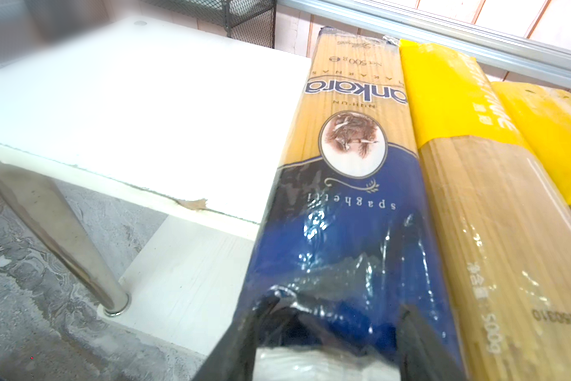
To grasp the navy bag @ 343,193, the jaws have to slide right.
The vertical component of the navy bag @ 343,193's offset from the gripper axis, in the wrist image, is 14 mm up.
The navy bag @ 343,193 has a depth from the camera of 135 mm.
